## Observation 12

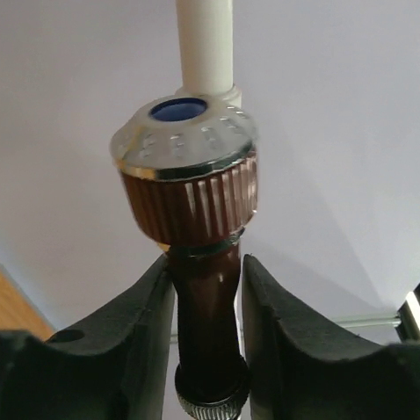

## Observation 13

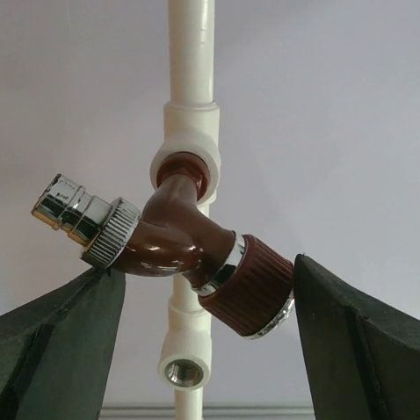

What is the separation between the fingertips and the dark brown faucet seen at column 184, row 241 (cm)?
1.9

